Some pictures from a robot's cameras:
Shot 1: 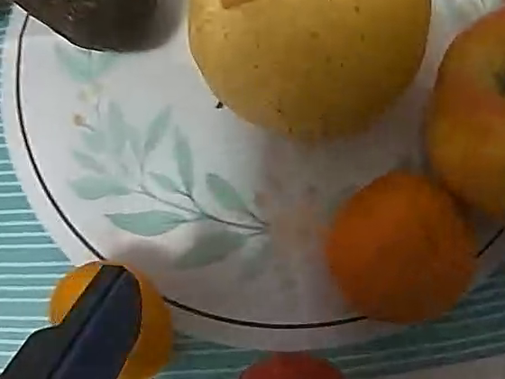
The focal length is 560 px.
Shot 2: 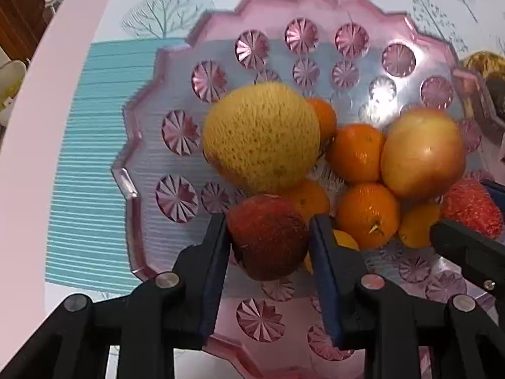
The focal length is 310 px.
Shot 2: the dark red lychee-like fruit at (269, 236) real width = 28 millimetres.
